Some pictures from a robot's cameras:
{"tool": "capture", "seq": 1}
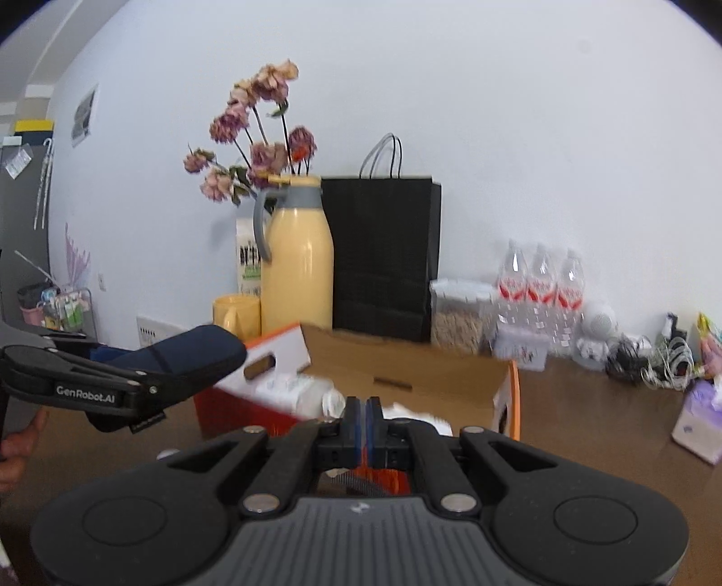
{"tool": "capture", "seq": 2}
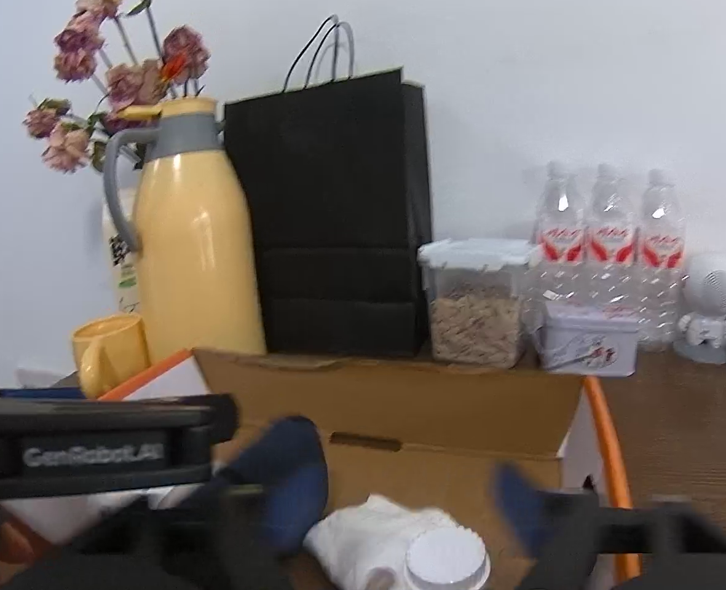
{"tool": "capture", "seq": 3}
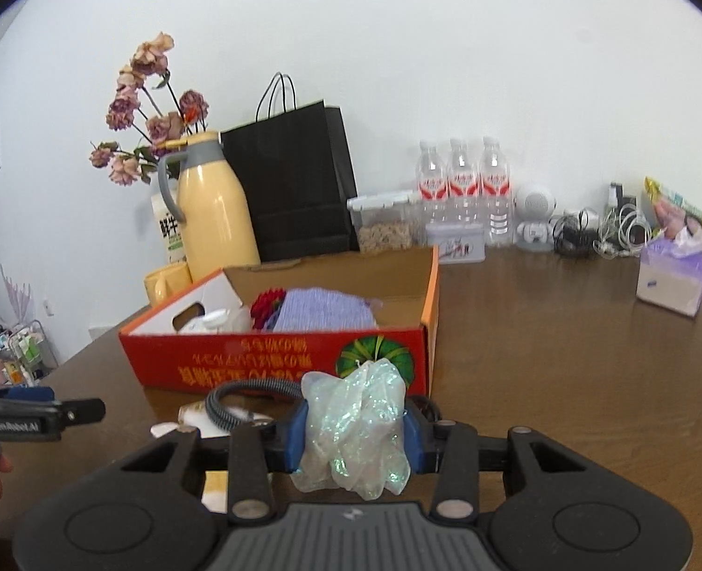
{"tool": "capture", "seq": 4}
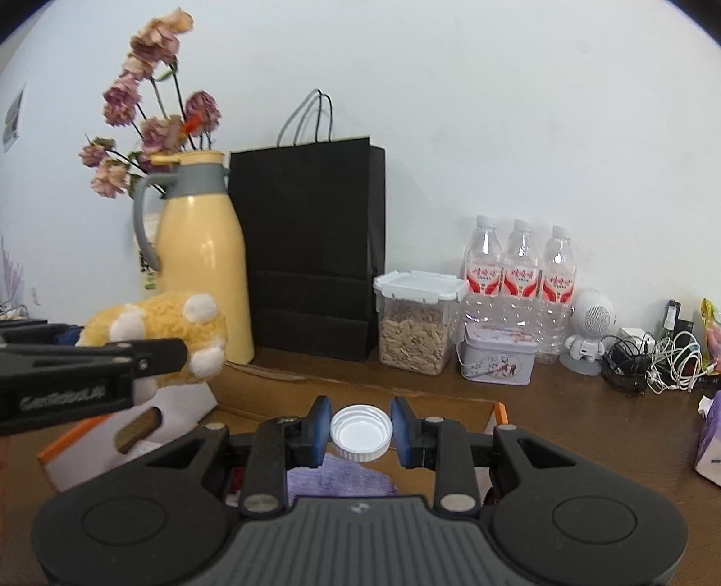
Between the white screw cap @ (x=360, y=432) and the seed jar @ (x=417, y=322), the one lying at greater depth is the seed jar.
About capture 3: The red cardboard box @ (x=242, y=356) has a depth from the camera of 0.277 m.
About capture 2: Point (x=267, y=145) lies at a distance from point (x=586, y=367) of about 0.452 m.
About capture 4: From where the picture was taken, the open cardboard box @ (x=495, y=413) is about 0.265 m away.
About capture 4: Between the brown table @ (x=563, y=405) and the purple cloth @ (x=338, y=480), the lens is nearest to the purple cloth.
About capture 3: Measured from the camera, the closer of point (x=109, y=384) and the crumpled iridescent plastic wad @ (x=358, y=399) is the crumpled iridescent plastic wad @ (x=358, y=399).
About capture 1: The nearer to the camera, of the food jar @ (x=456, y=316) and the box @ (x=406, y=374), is the box.
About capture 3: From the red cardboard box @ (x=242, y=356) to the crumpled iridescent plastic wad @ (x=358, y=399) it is 0.181 m.
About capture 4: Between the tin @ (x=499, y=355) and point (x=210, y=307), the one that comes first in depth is point (x=210, y=307).
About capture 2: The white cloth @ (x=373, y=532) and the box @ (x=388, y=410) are 0.114 m apart.
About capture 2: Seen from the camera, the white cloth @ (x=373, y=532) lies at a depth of 0.229 m.
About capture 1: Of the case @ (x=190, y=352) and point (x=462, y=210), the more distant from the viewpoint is point (x=462, y=210).
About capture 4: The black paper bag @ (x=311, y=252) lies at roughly 0.487 m from the camera.
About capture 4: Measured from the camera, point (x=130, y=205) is 0.687 m away.
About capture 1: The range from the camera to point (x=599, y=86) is 0.451 m.
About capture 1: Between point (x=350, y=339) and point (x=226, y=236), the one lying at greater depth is point (x=226, y=236).
